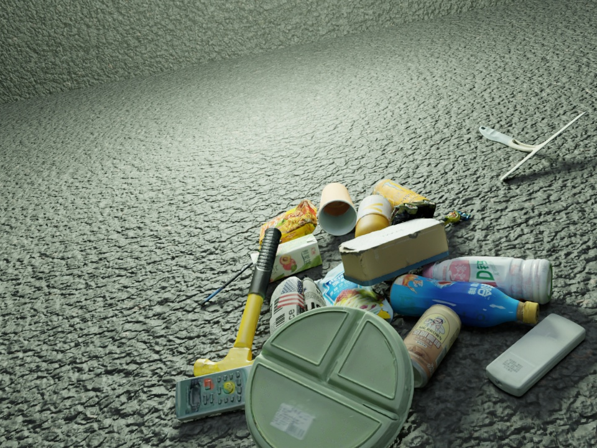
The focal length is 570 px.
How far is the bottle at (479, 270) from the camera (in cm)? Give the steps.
Edge pixels: (426, 268), (552, 294)
Real size across the view ≈ 20.0 cm
Apparent size = √((552 − 426)² + (294 − 268)²) = 129 px
Distance = focal length × real size ÷ apparent size = 570 × 20.0 ÷ 129 = 88.4 cm
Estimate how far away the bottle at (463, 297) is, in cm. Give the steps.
Edge pixels: (390, 293), (538, 312)
Real size across the view ≈ 22.4 cm
Apparent size = √((538 − 390)² + (312 − 293)²) = 149 px
Distance = focal length × real size ÷ apparent size = 570 × 22.4 ÷ 149 = 85.7 cm
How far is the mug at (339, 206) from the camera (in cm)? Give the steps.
Edge pixels: (337, 182), (337, 236)
Real size across the view ≈ 11.1 cm
Apparent size = 236 − 182 = 54 px
Distance = focal length × real size ÷ apparent size = 570 × 11.1 ÷ 54 = 117.2 cm
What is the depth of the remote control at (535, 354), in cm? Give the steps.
Edge pixels: (498, 388), (571, 321)
Real size across the view ≈ 13.4 cm
Apparent size = √((571 − 498)² + (388 − 321)²) = 99 px
Distance = focal length × real size ÷ apparent size = 570 × 13.4 ÷ 99 = 77.2 cm
